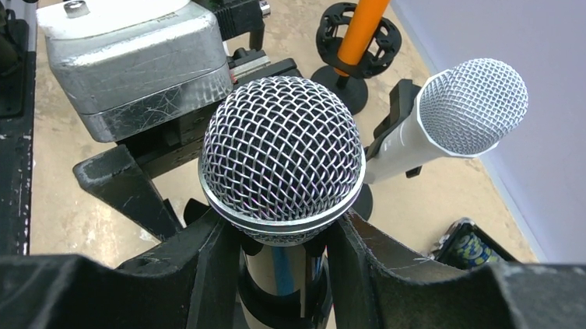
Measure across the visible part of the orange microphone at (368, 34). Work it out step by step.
Actual size ≈ 10.2 cm
Endpoints: (327, 9), (397, 52)
Size in the image = √((397 − 327)² + (52 − 9)²) = 82 px
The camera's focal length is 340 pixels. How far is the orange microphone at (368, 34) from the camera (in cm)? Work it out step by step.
Depth = focal length × actual size ÷ size in the image = 340 × 10.2 ÷ 82 = 42.3 cm
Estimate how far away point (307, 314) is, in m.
0.150
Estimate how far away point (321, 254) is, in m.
0.122
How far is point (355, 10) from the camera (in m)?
0.405
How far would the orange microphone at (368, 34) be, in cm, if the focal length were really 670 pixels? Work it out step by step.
Depth = focal length × actual size ÷ size in the image = 670 × 10.2 ÷ 82 = 83.3 cm
